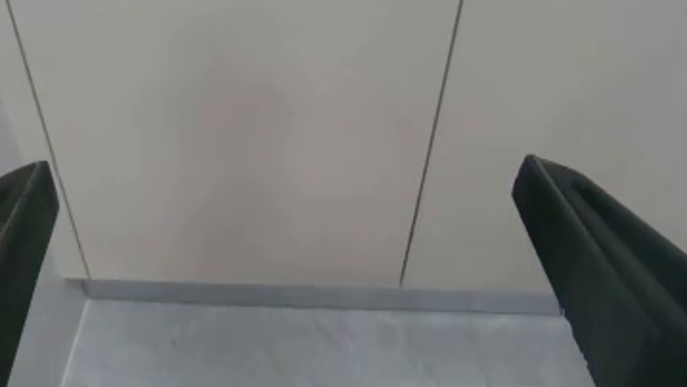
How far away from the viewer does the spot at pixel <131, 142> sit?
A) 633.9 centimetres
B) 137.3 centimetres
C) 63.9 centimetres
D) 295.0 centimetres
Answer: C
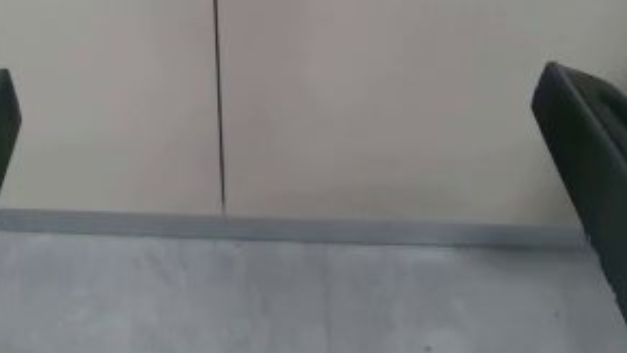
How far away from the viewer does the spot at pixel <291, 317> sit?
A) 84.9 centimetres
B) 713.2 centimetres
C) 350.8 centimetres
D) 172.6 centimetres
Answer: A
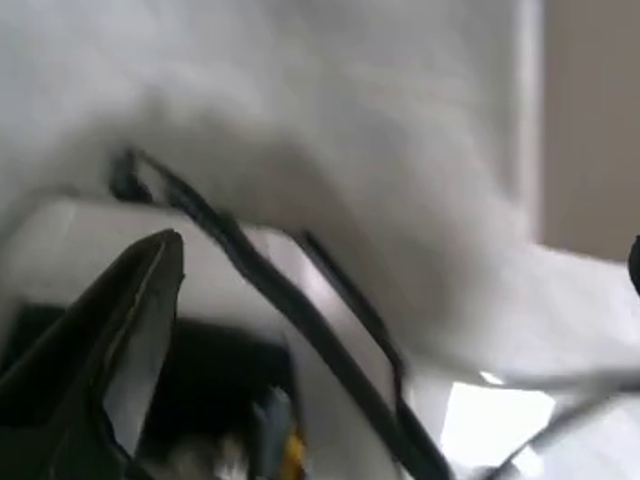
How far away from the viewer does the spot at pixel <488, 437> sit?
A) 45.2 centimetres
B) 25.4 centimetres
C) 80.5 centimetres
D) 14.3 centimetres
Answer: C
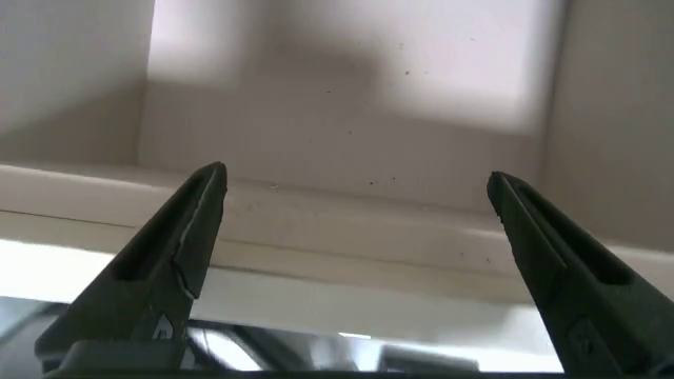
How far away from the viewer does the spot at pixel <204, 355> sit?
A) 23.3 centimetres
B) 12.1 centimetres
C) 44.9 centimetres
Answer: C
